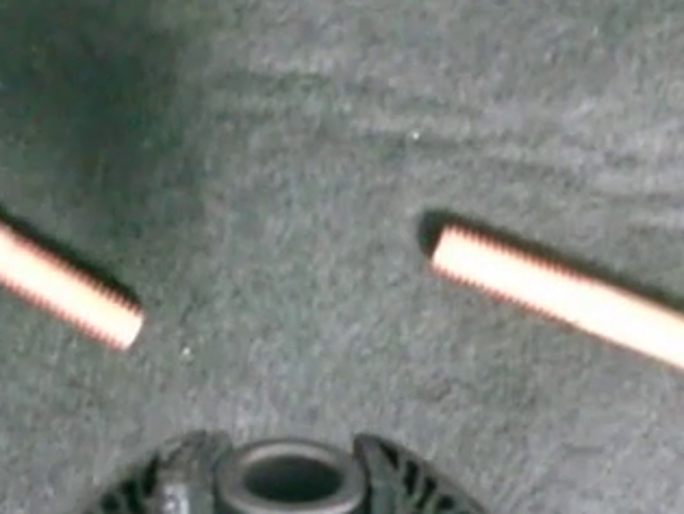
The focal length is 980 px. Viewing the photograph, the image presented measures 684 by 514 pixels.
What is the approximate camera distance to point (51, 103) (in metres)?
0.191

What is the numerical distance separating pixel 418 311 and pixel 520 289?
21 millimetres

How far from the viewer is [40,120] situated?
0.191 m

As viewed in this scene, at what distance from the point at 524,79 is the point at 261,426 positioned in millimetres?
88

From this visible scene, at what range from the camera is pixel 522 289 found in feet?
0.646

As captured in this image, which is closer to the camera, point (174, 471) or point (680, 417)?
point (174, 471)

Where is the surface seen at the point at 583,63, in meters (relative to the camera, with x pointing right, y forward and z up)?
(0.047, 0.196, 0.037)

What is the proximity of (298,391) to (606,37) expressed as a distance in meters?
0.093

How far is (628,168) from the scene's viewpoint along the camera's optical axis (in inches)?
7.85

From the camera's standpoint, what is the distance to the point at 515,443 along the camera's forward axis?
206 millimetres

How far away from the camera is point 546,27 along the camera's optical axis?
19.4cm

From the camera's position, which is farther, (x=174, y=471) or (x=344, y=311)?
(x=344, y=311)

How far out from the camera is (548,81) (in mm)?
196

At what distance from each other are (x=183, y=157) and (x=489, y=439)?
0.086m

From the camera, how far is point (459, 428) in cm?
20.5

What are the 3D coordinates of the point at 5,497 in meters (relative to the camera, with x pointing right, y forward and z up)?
(-0.070, 0.202, -0.050)

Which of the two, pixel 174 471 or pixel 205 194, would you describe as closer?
pixel 174 471

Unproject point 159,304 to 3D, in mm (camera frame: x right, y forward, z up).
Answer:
(-37, 199, -10)

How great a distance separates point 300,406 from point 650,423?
0.073 m

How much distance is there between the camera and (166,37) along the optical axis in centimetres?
19.1

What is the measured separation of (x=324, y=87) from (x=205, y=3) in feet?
0.091
